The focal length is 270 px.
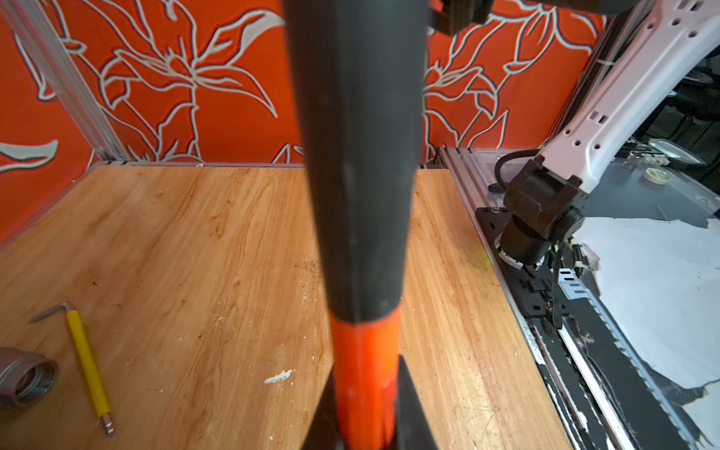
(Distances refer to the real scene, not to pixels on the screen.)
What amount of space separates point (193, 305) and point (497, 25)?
667mm

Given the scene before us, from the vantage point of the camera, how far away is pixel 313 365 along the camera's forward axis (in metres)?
0.31

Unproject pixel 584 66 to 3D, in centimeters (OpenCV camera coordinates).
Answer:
(47.9, -31.8, 54.6)

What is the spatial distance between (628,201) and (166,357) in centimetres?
81.7

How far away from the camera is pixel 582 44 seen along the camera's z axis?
518 mm

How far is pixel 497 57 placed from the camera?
1.735 ft

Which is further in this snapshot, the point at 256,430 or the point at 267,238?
the point at 267,238

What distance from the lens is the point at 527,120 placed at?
62.6 cm

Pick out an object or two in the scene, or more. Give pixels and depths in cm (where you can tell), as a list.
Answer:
- yellow-sleeved hex key (87, 367): 30.1 cm
- pipe fitting (17, 375)

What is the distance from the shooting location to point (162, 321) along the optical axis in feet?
1.12

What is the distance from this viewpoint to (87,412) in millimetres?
279

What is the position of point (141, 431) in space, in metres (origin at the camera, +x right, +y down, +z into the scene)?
(-0.205, 0.181, 0.270)

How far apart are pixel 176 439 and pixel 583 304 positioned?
500 mm

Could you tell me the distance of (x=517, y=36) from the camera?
506mm

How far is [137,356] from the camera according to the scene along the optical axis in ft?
1.03

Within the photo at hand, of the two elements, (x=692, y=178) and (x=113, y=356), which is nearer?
(x=113, y=356)

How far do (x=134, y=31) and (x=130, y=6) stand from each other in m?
0.04

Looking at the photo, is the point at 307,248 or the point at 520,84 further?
the point at 520,84
